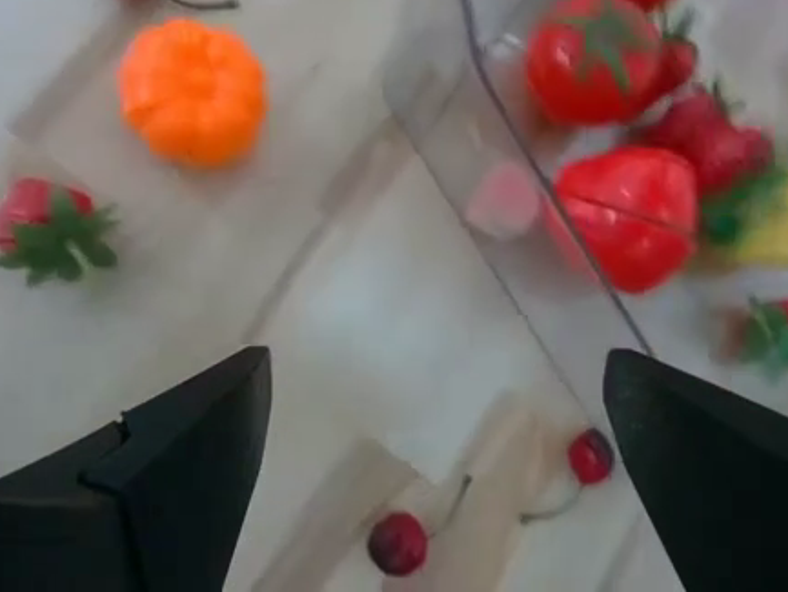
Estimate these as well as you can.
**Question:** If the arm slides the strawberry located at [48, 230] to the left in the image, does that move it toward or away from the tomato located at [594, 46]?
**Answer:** away from

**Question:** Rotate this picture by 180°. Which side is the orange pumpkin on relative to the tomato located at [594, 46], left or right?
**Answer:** right

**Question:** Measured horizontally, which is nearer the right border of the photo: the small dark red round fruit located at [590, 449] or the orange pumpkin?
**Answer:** the small dark red round fruit

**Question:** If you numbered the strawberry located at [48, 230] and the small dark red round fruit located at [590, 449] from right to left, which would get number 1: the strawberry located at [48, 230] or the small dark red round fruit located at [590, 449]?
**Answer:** the small dark red round fruit

